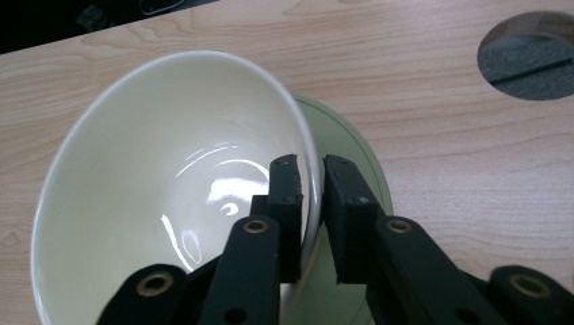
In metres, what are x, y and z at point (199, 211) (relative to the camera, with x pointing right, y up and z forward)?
(-0.048, -0.027, 0.162)

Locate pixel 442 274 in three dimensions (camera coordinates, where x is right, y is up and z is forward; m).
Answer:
(0.028, -0.020, 0.052)

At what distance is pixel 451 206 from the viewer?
134mm

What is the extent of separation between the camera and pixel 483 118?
14.1cm

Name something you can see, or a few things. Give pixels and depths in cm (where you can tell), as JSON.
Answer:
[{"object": "bowl", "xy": [168, 190], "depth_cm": 16.7}, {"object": "saucer", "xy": [359, 163]}]

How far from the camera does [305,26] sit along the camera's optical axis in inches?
7.62

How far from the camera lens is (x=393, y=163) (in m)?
0.15

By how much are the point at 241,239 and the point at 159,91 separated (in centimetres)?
10.4

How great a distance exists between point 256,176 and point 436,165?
0.09 meters

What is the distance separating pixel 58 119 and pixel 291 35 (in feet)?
0.70

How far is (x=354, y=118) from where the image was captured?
16.3cm

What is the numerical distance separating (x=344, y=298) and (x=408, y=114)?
9.7 cm

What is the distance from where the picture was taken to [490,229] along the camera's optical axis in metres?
0.13

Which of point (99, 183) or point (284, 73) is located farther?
point (284, 73)

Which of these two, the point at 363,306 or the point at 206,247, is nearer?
the point at 363,306

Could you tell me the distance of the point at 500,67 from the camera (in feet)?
0.48

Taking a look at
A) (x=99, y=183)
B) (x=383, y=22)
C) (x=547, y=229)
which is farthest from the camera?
(x=383, y=22)

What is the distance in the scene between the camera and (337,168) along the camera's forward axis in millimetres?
91
